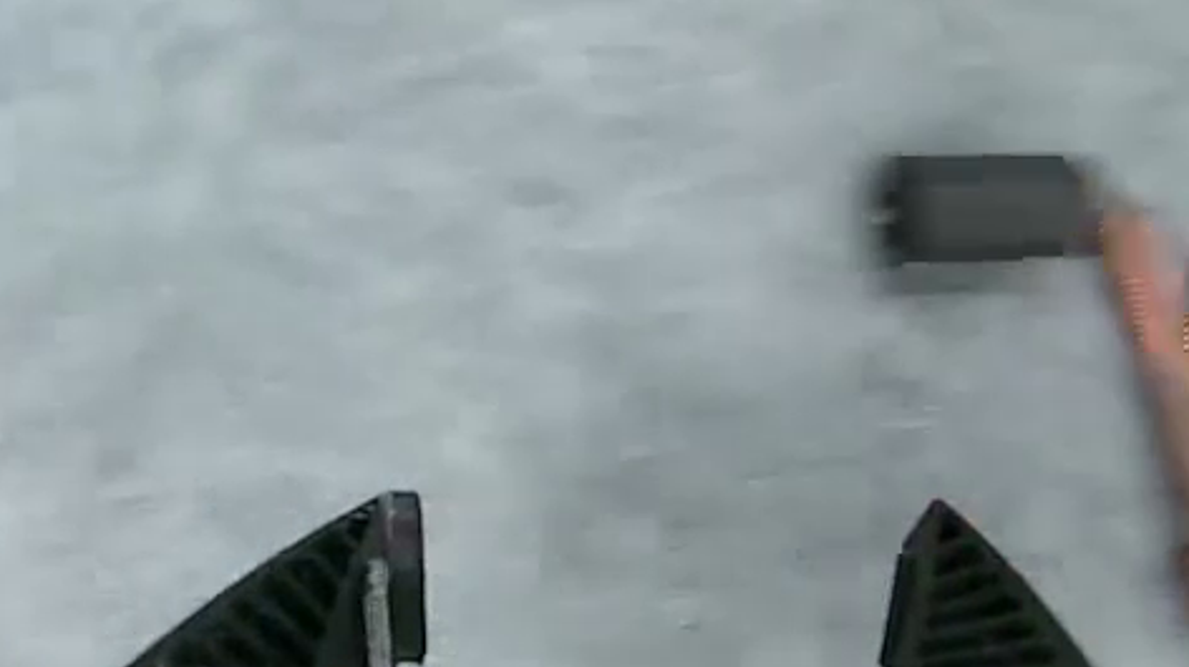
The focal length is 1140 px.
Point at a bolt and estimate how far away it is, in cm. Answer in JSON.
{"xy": [1180, 431], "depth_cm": 20.8}
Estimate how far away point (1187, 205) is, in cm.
20.3
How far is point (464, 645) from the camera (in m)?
0.196
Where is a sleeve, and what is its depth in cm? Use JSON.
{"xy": [983, 207], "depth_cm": 18.7}
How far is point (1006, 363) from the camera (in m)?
0.203
